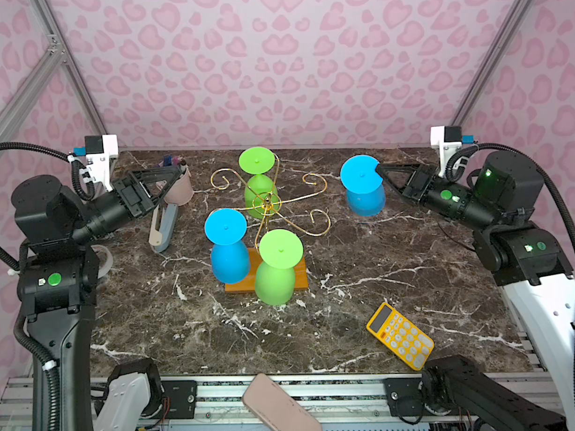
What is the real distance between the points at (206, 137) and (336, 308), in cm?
70.3
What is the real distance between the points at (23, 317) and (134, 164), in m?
0.819
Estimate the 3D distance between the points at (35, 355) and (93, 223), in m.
0.169
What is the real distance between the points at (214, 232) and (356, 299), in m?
0.474
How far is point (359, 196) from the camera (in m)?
0.704
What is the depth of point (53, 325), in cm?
41.1
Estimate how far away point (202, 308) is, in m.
0.882
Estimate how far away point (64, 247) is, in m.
0.451
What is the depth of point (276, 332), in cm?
84.2
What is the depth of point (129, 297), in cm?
90.0
